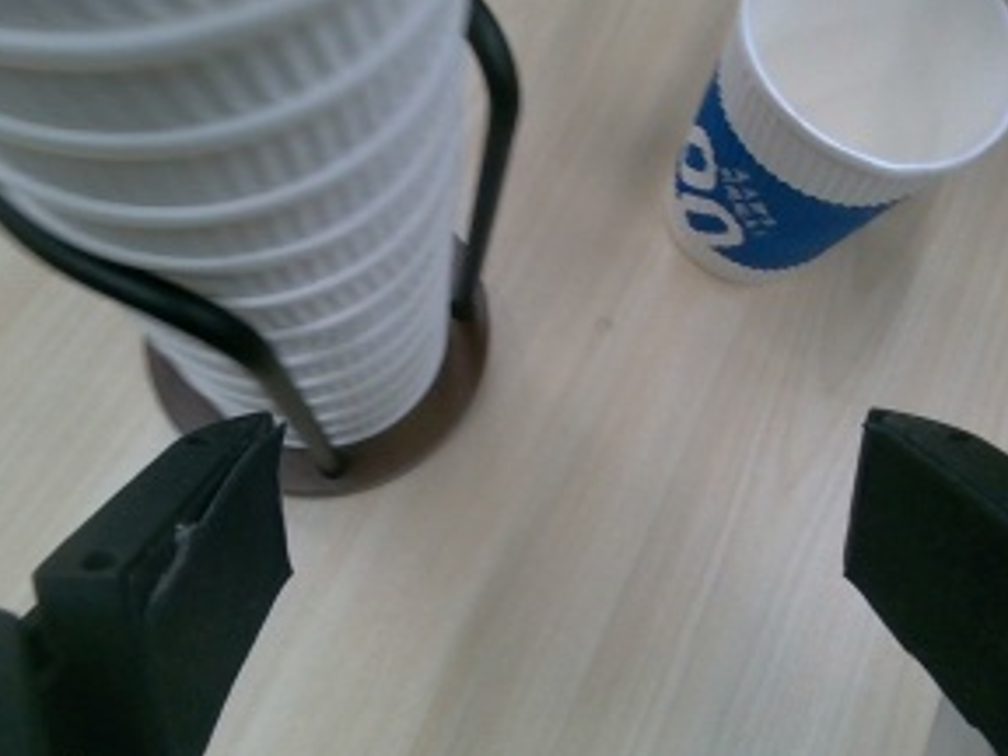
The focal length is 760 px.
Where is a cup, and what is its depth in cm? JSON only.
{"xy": [866, 82], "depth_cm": 22.9}
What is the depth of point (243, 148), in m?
0.086
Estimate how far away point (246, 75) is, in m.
0.077
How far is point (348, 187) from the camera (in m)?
0.105
